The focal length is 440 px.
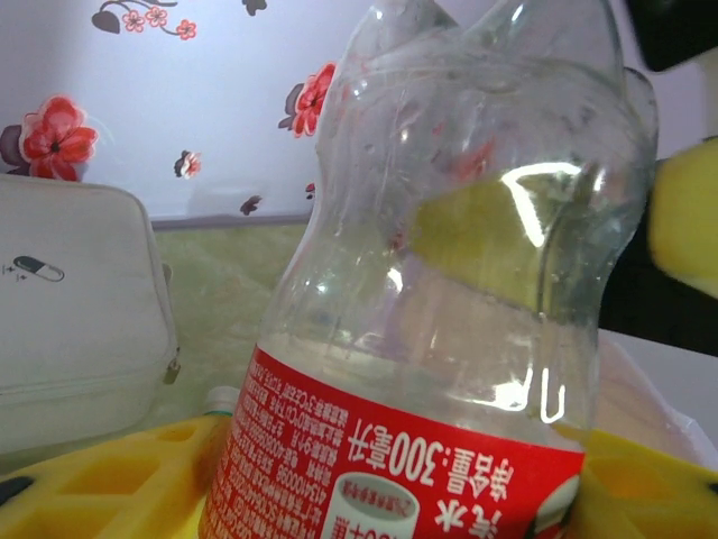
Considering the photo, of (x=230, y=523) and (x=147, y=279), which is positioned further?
(x=147, y=279)

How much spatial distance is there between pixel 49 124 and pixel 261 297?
1.037 feet

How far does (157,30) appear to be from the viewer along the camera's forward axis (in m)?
0.455

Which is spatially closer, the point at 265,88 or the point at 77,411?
the point at 77,411

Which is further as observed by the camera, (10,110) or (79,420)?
(10,110)

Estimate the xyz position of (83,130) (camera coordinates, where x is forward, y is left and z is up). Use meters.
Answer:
(0.482, 0.304, 0.153)

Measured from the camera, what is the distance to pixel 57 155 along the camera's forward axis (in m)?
0.484

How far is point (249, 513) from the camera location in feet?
0.217

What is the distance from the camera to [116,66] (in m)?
0.456

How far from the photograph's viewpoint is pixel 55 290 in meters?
0.382

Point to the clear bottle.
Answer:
(449, 258)

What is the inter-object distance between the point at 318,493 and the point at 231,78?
0.572 m

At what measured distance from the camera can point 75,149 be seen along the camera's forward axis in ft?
1.613

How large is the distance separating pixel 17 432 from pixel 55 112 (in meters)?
0.314

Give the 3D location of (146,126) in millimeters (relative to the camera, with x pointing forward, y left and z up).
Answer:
(522, 254, 170)

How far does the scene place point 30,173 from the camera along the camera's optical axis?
48.1 centimetres

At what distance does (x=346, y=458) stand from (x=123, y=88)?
1.753 feet

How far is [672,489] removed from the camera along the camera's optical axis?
65mm
